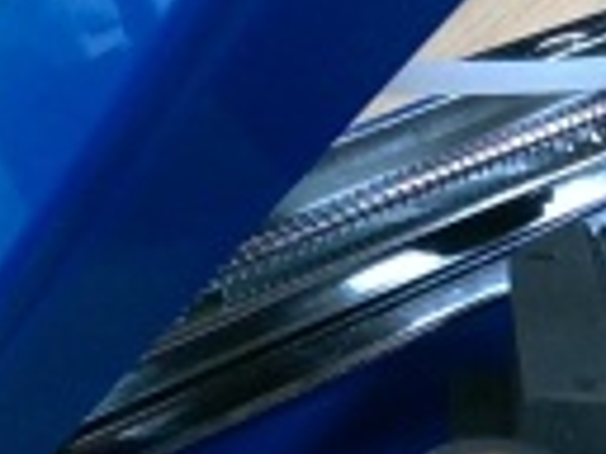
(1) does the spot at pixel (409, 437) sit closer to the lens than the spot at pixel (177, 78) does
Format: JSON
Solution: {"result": false}
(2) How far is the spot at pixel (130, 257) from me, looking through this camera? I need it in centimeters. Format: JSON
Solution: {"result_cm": 7.5}
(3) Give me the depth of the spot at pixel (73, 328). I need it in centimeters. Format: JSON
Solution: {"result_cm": 7.8}
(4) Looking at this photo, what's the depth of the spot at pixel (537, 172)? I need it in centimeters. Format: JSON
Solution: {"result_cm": 11.0}
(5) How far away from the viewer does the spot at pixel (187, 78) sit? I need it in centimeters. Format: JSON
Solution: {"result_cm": 6.7}
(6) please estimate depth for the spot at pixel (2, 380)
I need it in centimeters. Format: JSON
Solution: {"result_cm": 8.0}
